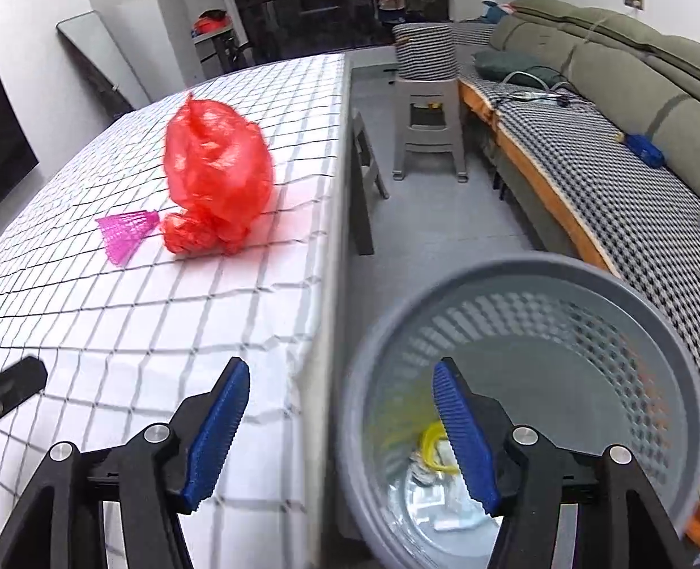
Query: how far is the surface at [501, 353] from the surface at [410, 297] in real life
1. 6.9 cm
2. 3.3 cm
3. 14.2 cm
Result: 3
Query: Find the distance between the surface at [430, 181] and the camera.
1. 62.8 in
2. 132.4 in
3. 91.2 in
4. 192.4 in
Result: 1
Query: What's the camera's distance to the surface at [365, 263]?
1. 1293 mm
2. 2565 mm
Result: 1
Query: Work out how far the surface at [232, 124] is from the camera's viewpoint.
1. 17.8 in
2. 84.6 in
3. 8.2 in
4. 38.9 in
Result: 3
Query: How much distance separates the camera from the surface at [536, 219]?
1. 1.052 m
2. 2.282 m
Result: 1
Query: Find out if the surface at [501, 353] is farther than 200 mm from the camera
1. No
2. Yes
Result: 2
